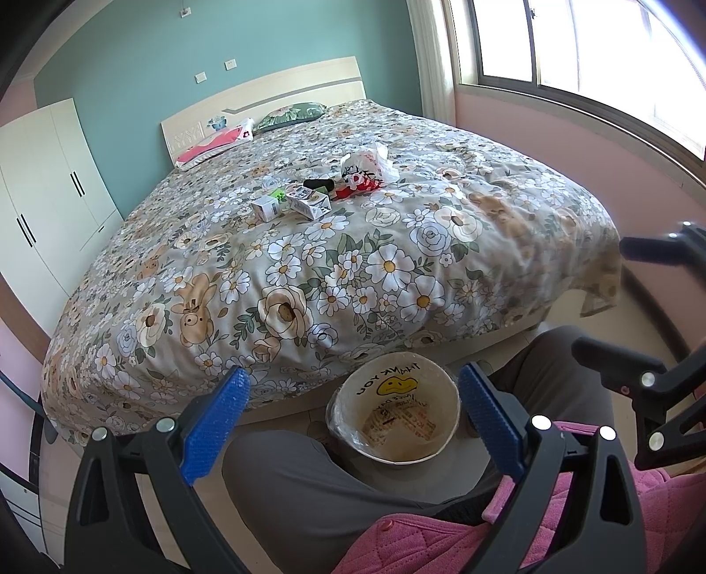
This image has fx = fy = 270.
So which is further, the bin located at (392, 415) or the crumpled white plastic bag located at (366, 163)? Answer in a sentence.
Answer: In this photo, of the bin located at (392, 415) and the crumpled white plastic bag located at (366, 163), the more distant one is the bin.
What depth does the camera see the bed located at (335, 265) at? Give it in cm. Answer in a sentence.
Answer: The bed located at (335, 265) is at a depth of 42.8 centimeters.
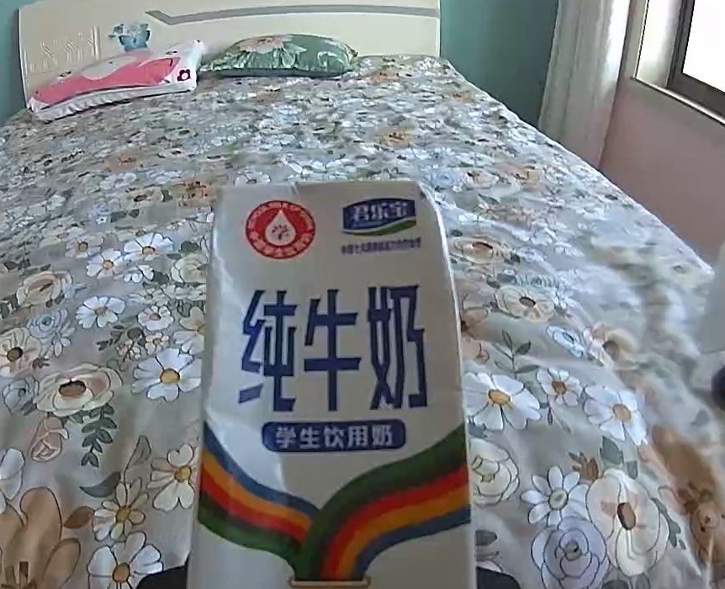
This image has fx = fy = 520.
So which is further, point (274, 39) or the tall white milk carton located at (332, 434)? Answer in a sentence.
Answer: In this photo, of point (274, 39) and the tall white milk carton located at (332, 434), the more distant one is point (274, 39).
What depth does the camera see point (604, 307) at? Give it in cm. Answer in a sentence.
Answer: Point (604, 307) is at a depth of 61.7 centimeters.
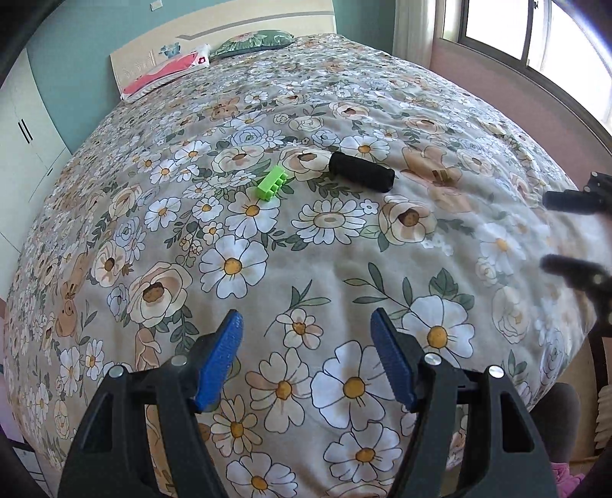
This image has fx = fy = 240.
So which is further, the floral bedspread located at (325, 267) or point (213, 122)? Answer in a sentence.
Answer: In this photo, of the floral bedspread located at (325, 267) and point (213, 122), the more distant one is point (213, 122).
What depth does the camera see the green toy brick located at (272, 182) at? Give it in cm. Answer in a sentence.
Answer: The green toy brick located at (272, 182) is at a depth of 28.0 centimeters.
